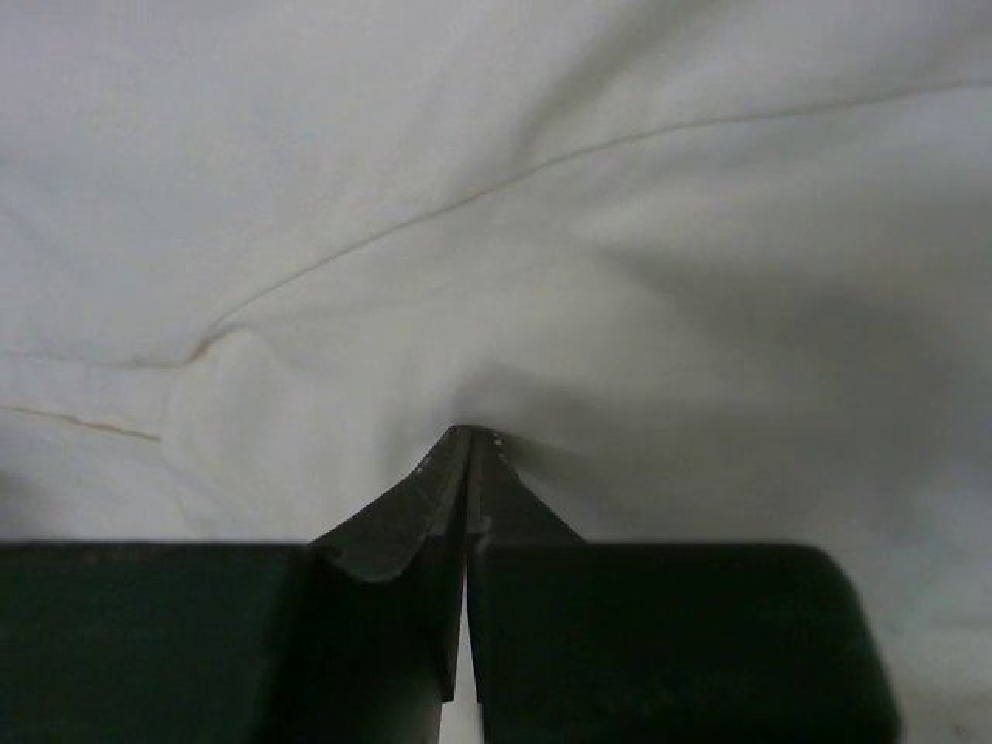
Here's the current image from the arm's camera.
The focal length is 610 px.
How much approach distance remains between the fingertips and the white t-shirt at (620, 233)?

0.5 in

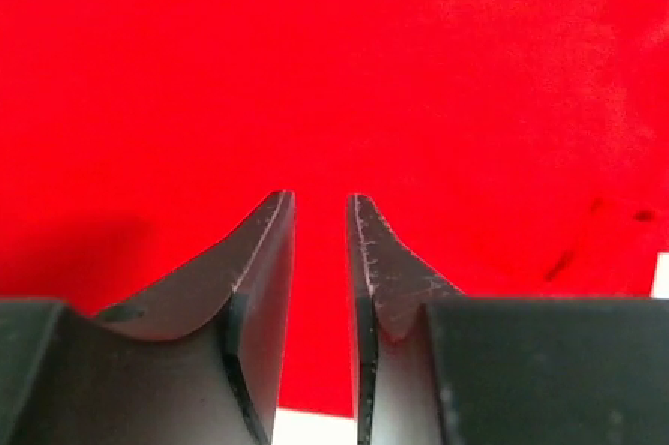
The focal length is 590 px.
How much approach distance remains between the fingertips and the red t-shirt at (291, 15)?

3.8 in

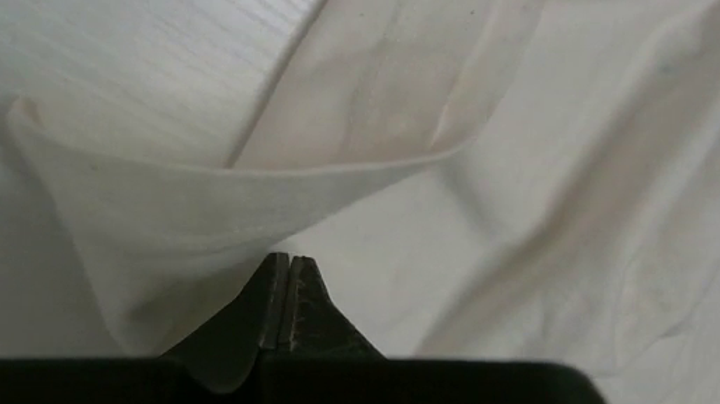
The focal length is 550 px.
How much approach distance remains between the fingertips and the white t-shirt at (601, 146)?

1.7 in

